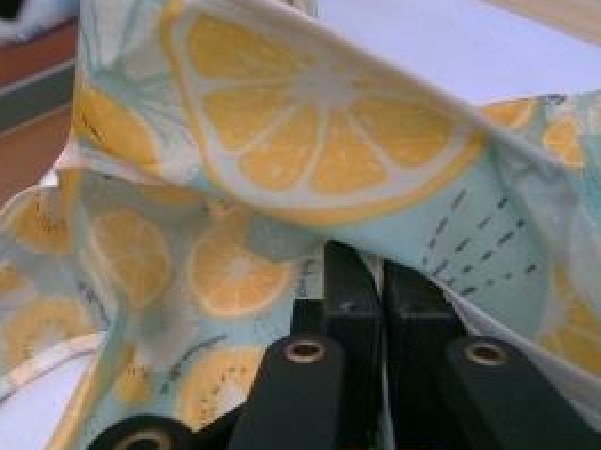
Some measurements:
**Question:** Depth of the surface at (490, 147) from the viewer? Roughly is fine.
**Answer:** approximately 4 inches

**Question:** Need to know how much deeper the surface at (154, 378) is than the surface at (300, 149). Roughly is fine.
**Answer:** approximately 4 inches

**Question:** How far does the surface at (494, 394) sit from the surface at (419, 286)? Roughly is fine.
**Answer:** approximately 1 inch

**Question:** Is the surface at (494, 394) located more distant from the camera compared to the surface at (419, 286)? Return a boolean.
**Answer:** false

